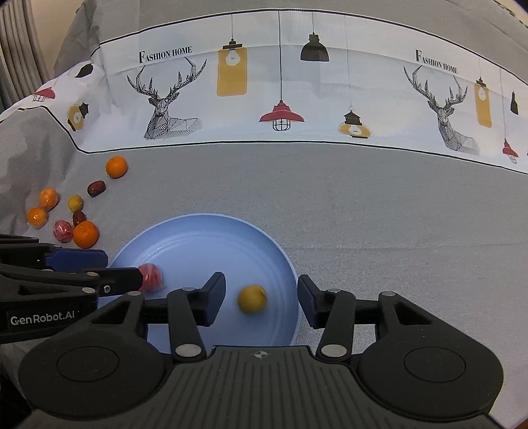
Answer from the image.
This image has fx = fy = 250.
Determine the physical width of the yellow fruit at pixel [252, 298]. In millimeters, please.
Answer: approx. 26 mm
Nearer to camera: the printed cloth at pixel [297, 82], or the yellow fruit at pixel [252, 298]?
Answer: the yellow fruit
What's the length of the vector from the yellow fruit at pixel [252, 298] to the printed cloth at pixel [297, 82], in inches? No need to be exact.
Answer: approx. 16 in
